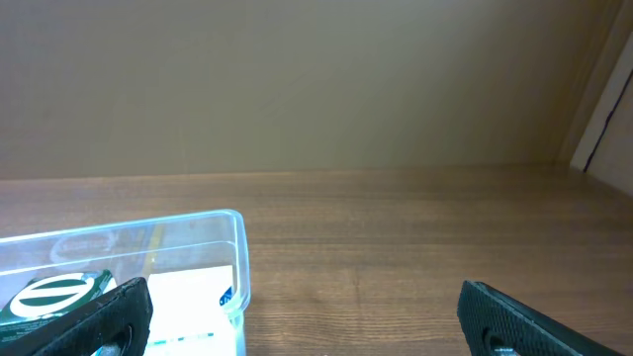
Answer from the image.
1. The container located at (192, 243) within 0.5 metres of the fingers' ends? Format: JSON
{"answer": true}
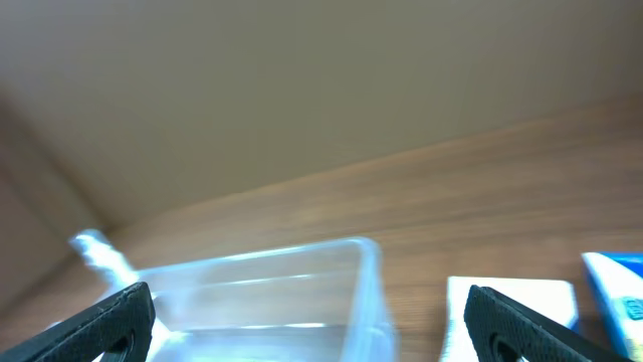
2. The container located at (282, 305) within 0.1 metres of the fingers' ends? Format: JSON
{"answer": false}
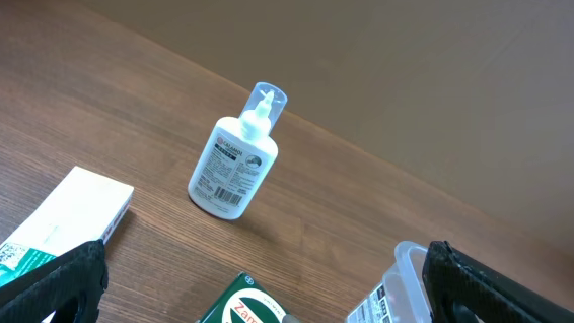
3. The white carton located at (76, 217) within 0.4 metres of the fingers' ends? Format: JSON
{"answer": true}
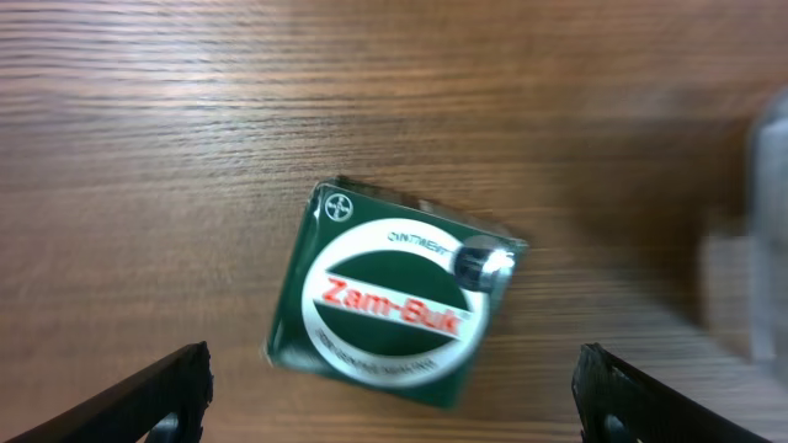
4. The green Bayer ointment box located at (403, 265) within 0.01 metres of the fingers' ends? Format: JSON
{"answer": false}
